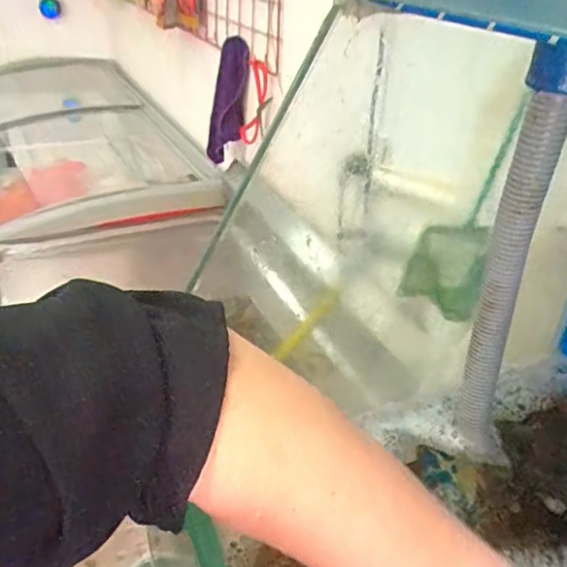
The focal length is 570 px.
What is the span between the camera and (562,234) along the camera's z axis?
1.840 feet

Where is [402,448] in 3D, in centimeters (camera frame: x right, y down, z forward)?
(9.4, 13.0, 44.8)

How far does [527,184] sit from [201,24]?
1.263 m

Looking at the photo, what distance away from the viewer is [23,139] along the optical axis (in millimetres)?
2166

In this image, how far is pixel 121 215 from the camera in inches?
55.55

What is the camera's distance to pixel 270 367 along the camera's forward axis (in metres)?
0.279

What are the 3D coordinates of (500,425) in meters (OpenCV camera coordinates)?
(0.180, 0.118, 0.472)

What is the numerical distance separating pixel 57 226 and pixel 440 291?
105.8 cm

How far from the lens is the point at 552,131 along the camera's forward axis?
0.320m

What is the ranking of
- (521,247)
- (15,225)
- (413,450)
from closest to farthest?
1. (521,247)
2. (413,450)
3. (15,225)

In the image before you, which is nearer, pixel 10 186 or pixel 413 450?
pixel 413 450

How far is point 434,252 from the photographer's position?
49.6cm

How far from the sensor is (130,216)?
1.419 m

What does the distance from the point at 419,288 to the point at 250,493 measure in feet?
1.022

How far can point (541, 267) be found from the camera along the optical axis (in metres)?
0.584

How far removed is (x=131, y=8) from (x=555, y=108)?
1728mm

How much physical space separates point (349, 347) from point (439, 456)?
1.258 feet

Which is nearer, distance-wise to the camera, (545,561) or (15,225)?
(545,561)

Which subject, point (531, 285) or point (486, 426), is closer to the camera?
point (486, 426)

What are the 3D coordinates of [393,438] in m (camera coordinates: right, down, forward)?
(0.088, 0.124, 0.453)

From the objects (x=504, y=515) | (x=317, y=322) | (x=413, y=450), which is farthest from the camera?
(x=317, y=322)

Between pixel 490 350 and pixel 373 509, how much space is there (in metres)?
0.206

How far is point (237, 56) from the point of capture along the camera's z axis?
1170 millimetres
